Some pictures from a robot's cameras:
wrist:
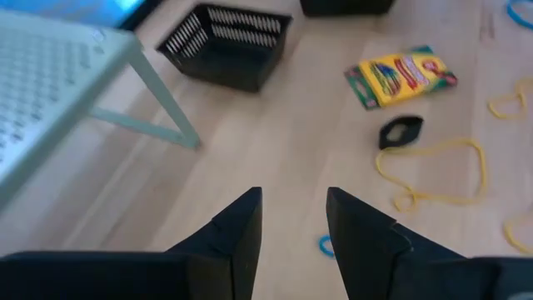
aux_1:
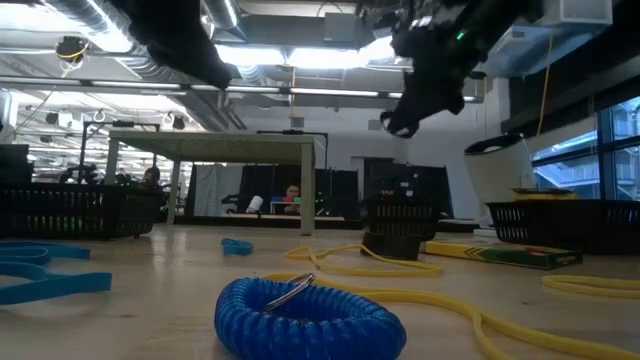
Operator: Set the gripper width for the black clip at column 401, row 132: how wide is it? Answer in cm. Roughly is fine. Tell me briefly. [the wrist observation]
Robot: I'd estimate 5 centimetres.
